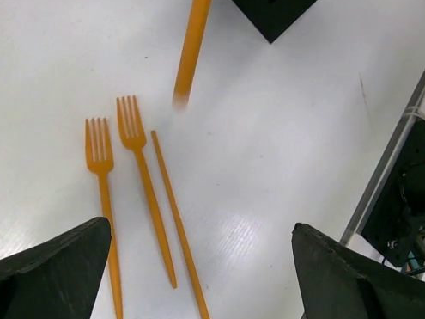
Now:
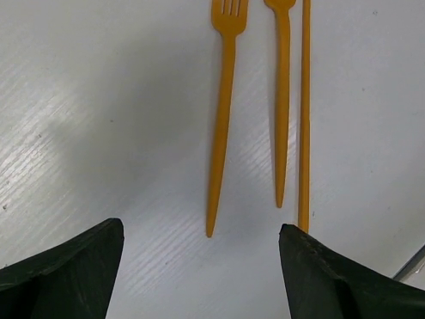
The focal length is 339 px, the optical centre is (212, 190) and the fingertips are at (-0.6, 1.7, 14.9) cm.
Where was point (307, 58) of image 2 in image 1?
[166, 175]
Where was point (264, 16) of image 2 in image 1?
[125, 156]
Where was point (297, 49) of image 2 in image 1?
[156, 171]
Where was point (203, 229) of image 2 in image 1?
out of view
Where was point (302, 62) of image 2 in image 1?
[163, 178]
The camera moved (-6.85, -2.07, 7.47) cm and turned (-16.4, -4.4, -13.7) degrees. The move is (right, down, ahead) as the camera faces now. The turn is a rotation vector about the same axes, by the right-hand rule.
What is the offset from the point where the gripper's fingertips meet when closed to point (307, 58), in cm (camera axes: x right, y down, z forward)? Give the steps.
Match in image 1: (166, 175)
Lens distortion: small
With the camera's turn undone = (166, 175) rotated by (16.4, 4.4, 13.7) degrees = (207, 67)
Parallax in x = 207 − 307 = -100 px
Pixels from centre = 207 − 212 = -5 px
Depth = (focal length × move right − pixels from centre × move ahead) ÷ parallax = (339 × (-6.85) − (-5) × 7.47) ÷ (-100) = (-2322.15 − (-37.35)) ÷ (-100) = -2284.8 ÷ (-100) = 22.8 cm
Right of the camera = (x − centre x) × depth ÷ focal length = (307 − 212) × 22.8 ÷ 339 = 6.4 cm
Down from the camera = (y − centre y) × depth ÷ focal length = (58 − 190) × 22.8 ÷ 339 = -8.9 cm
Offset = (right, down, depth) − fingertips = (6.4, -8.9, 22.8) − (-0.6, 1.7, 14.9) = (7.0, -10.6, 7.9) cm
Is that point where the fingertips would close? no
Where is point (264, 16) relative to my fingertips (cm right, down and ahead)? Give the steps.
Match in image 1: (125, 156)
Lens distortion: small
With the camera's turn undone = (125, 156) rotated by (16.4, 4.4, 13.7) degrees = (170, 36)
Parallax in x = 170 − 264 = -94 px
Pixels from centre = 170 − 212 = -42 px
Depth = (focal length × move right − pixels from centre × move ahead) ÷ parallax = (339 × (-6.85) − (-42) × 7.47) ÷ (-94) = (-2322.15 − (-313.74)) ÷ (-94) = -2008.41 ÷ (-94) = 21.4 cm
Right of the camera = (x − centre x) × depth ÷ focal length = (264 − 212) × 21.4 ÷ 339 = 3.3 cm
Down from the camera = (y − centre y) × depth ÷ focal length = (16 − 190) × 21.4 ÷ 339 = -11.0 cm
Offset = (right, down, depth) − fingertips = (3.3, -11.0, 21.4) − (-0.6, 1.7, 14.9) = (3.9, -12.7, 6.5) cm
Is that point where the fingertips would close? no
